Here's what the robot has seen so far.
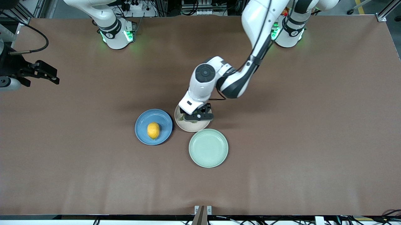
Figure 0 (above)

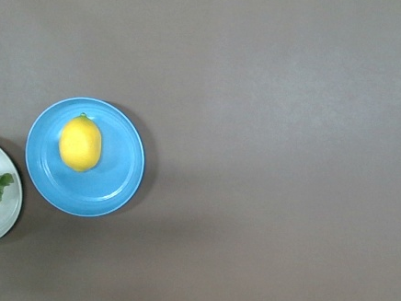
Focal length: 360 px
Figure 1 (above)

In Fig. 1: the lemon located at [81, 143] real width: 6.7 cm
